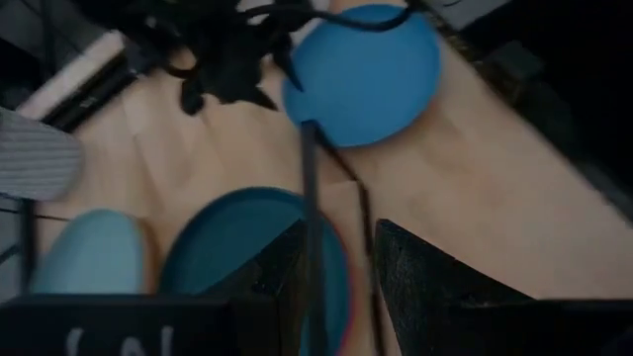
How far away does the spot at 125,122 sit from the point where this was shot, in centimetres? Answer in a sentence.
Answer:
The camera sees the spot at 125,122 at a depth of 57.9 centimetres.
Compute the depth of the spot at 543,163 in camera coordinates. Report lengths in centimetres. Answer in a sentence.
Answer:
The z-distance from the camera to the spot at 543,163 is 31.9 centimetres.
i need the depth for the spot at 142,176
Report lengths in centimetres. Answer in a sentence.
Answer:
The depth of the spot at 142,176 is 51.9 centimetres.
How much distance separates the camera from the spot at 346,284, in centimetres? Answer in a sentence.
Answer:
From the lens, the spot at 346,284 is about 29.3 centimetres away.
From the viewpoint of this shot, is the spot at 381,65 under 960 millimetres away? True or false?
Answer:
True
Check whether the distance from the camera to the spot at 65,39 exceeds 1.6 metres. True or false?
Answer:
True
